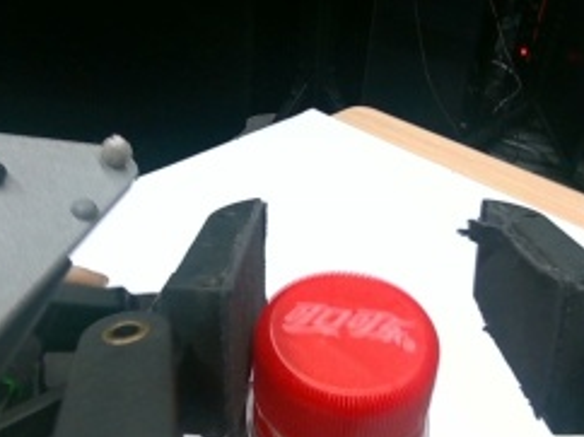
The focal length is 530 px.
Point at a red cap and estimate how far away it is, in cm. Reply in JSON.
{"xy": [343, 360], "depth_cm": 8.5}
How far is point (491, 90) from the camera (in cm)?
194.5
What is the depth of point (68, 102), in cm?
104.2
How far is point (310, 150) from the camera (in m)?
0.554
